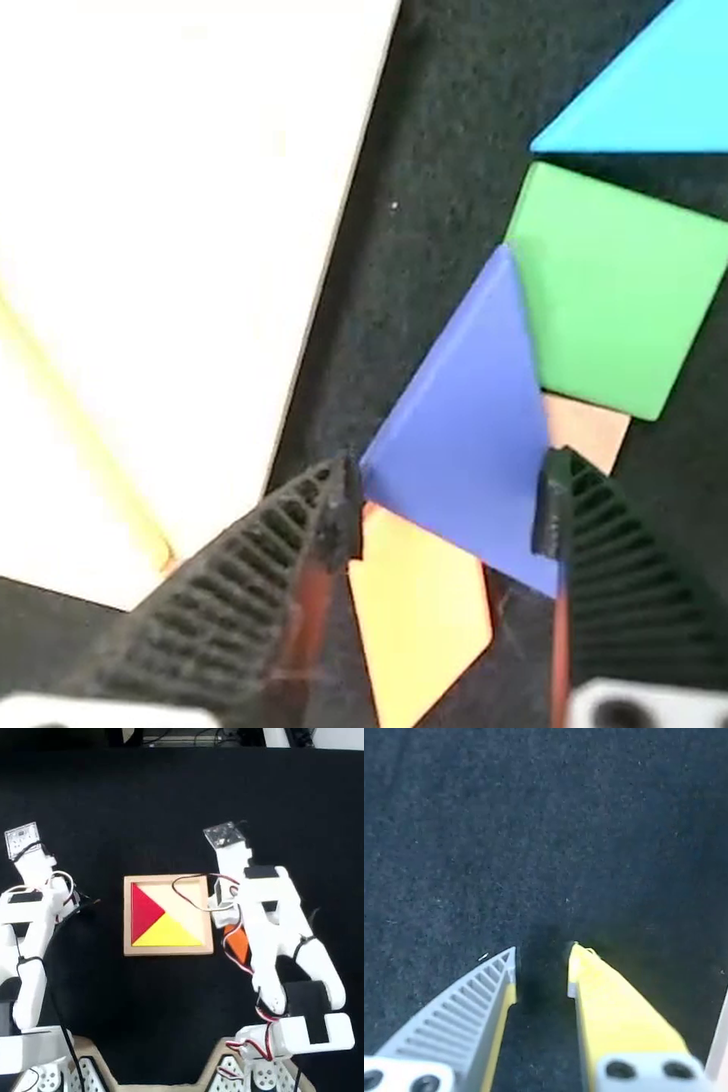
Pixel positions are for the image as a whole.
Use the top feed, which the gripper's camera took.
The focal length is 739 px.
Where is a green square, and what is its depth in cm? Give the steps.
Location: (620, 285)
Endpoints: (569, 396), (636, 193)
Apparent size = √((636 - 569)² + (396 - 193)²) = 214 px
Actual size ≈ 3.6 cm
Distance = focal length · actual size / apparent size = 739 · 3.6 / 214 = 12.4 cm
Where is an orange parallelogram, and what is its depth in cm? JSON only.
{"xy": [417, 613], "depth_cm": 14.0}
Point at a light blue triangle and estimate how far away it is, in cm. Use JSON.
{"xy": [677, 84], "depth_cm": 11.5}
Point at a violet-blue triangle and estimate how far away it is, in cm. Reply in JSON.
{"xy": [458, 424], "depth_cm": 12.6}
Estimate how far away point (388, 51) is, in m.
0.122
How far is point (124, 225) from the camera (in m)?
0.130
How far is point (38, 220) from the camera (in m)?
0.130
